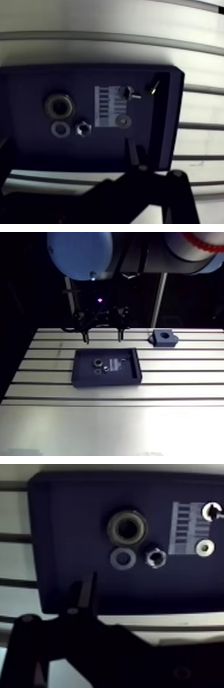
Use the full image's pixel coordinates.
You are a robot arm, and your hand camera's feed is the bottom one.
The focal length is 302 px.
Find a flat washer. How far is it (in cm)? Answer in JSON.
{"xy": [121, 559], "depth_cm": 27.3}
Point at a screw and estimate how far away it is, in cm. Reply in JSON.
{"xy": [212, 511], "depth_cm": 25.2}
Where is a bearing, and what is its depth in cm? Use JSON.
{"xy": [128, 528], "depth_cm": 25.8}
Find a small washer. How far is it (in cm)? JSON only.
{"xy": [204, 548], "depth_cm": 27.1}
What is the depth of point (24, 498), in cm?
25.4
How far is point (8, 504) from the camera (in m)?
0.26
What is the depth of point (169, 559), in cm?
27.6
